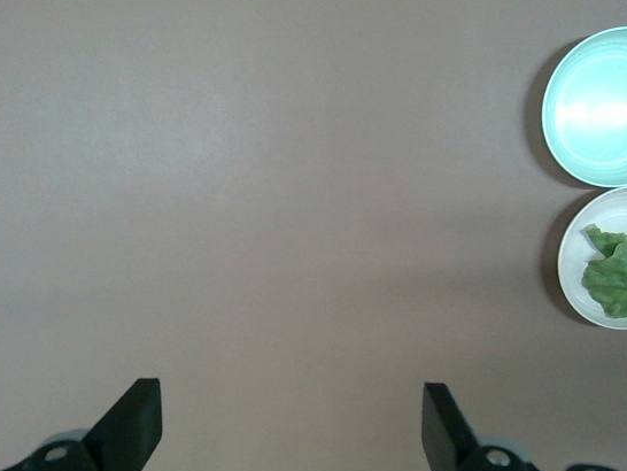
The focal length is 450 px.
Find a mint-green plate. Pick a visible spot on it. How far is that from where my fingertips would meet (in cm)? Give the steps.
Where the fingertips would meet: pixel (292, 404), depth ≈ 16.4 cm
Mint-green plate: pixel (613, 98), depth ≈ 58.0 cm
Ahead = object depth - fingertip depth = 58.0 - 16.4 = 41.6 cm
Right of the fingertips ≈ 39.6 cm
Down from the fingertips ≈ -24.3 cm
Straight-line distance = √(ahead² + right² + down²) = √(41.6² + 39.6² + (-24.3)²) = 62.4 cm
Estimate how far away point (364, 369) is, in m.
0.647
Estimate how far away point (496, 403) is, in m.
0.654
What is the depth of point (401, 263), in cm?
62.2
